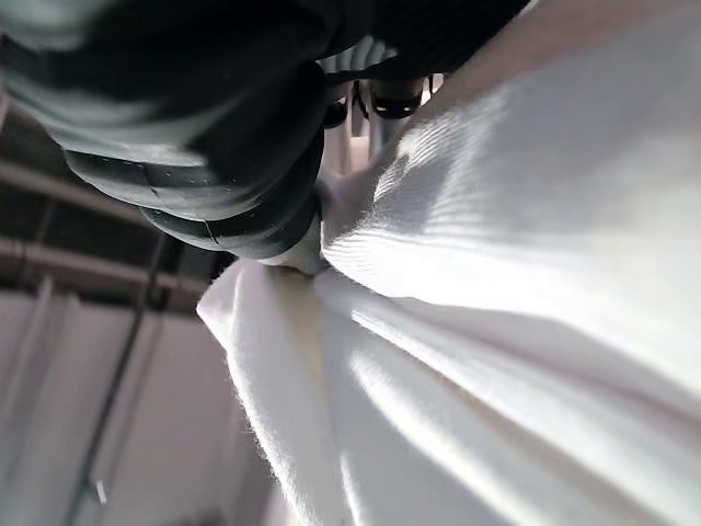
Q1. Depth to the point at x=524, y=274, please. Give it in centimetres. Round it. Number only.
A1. 6

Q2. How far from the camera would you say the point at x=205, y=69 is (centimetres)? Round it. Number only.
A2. 5

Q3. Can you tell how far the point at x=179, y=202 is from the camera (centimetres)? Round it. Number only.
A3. 7

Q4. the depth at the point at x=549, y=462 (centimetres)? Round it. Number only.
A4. 6

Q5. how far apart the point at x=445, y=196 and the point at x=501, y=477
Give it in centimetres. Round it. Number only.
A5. 6

